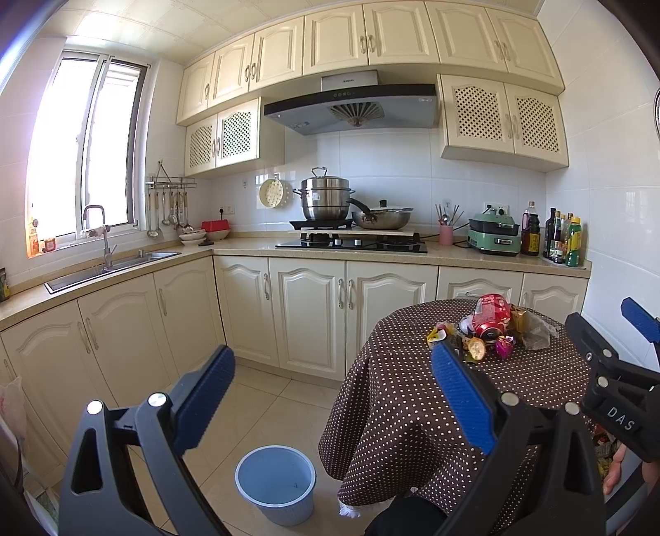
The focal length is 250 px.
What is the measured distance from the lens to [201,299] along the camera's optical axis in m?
1.33

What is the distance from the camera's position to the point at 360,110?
1170 millimetres

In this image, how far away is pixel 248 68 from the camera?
1.17 m

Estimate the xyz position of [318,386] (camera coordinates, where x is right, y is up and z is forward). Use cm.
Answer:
(-8.0, -65.2, 139.3)

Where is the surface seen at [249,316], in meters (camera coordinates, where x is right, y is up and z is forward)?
(-0.479, -0.238, 1.411)

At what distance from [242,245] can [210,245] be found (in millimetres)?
346

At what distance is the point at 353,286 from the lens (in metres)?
1.15

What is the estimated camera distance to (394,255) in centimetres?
105.0

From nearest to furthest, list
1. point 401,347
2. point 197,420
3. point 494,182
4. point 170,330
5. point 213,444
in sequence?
1. point 197,420
2. point 401,347
3. point 213,444
4. point 170,330
5. point 494,182

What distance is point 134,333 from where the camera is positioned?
2.918 feet

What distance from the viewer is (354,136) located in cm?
150.8

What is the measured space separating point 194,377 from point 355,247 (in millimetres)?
1134

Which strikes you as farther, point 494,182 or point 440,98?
point 494,182

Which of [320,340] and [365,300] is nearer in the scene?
[365,300]

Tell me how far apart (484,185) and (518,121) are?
49.5cm

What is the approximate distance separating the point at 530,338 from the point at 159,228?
2.08 metres

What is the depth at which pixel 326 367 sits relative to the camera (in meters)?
1.32

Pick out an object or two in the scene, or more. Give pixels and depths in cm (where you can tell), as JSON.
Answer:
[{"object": "tiled floor", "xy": [263, 396], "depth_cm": 129.1}, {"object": "sink", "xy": [116, 267]}, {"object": "light blue bin", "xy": [276, 483], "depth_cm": 69.8}, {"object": "clear bag", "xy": [535, 332]}]
